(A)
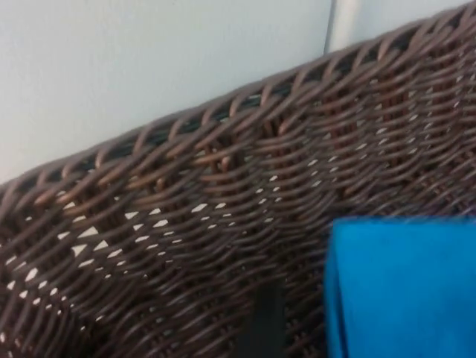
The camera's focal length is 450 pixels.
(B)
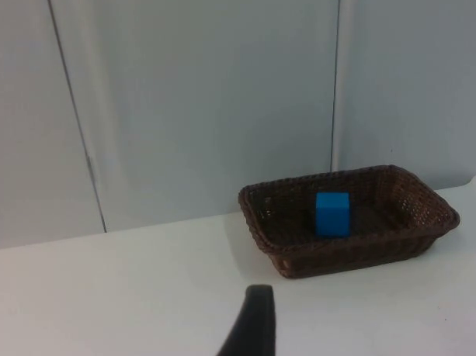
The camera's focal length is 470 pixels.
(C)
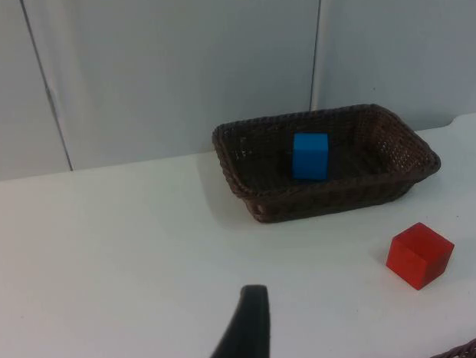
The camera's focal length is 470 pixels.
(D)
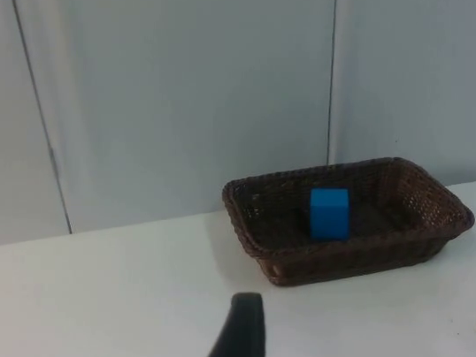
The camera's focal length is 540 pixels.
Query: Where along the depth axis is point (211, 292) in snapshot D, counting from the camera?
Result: Approx. 67.3 cm
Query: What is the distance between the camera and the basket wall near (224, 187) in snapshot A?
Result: Approx. 16.7 cm
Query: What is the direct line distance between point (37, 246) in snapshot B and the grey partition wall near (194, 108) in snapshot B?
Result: Approx. 34.0 cm
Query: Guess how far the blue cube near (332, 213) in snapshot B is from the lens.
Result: Approx. 70.3 cm
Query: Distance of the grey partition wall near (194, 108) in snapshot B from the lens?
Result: Approx. 72.6 cm
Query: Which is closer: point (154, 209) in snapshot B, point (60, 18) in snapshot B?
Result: Point (60, 18) in snapshot B
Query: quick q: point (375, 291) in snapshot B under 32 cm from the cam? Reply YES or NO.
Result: NO
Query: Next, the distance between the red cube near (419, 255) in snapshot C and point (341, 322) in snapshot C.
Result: Approx. 11.6 cm
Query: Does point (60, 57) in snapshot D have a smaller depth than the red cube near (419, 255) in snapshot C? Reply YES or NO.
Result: NO
